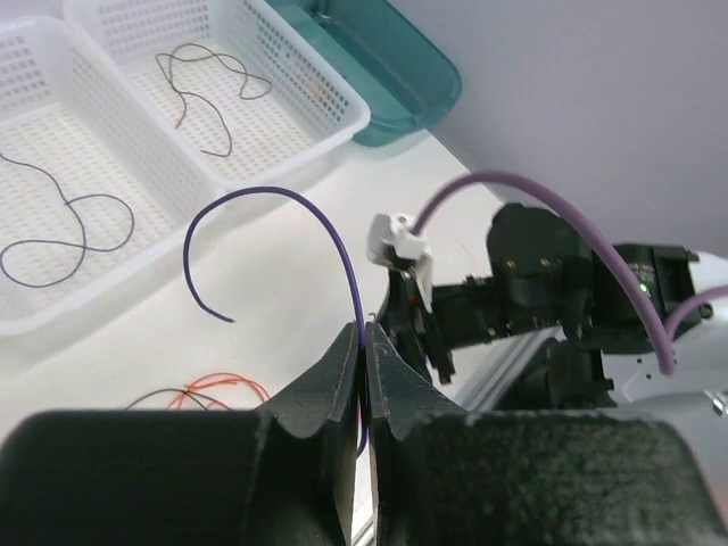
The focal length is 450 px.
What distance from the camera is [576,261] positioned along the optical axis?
0.31 meters

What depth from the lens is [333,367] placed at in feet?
0.33

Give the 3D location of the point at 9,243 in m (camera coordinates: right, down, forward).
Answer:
(-0.410, -0.041, 0.507)

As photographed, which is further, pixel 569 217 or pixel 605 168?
pixel 605 168

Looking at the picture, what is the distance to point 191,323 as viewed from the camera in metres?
0.54

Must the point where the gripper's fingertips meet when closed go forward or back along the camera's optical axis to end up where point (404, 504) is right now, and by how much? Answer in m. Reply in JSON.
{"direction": "back", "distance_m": 0.110}

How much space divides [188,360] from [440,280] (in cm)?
36.7

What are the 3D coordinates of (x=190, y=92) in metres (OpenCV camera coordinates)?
(-0.268, -0.285, 0.674)

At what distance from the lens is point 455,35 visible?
0.75m

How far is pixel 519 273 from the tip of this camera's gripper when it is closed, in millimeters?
199

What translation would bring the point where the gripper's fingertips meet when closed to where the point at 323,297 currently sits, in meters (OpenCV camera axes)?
(-0.056, 0.006, 0.454)

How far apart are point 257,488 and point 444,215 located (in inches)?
28.47

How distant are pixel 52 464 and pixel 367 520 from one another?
4.9 cm

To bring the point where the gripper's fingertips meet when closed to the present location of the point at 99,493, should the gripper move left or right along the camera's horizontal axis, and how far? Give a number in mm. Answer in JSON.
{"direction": "left", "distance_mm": 17}

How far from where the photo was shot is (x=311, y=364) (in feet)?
1.83

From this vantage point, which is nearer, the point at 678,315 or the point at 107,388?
the point at 678,315

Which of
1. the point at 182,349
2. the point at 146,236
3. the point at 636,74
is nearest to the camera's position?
the point at 182,349

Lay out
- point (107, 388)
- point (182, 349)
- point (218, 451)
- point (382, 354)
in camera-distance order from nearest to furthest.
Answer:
point (218, 451) < point (382, 354) < point (107, 388) < point (182, 349)

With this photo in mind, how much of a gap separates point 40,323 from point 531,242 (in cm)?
42.5

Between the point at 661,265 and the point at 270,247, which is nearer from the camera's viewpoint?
the point at 661,265

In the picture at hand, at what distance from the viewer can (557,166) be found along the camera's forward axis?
0.75m

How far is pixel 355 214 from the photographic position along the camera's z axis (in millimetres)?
679

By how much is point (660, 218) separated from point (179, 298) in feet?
2.33

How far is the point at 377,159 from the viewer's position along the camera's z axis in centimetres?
74.0

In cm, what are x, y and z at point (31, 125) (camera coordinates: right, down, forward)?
(-43.7, -20.1, 57.5)

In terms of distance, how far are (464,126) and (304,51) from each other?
0.33 meters

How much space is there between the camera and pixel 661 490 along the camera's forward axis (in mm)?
30
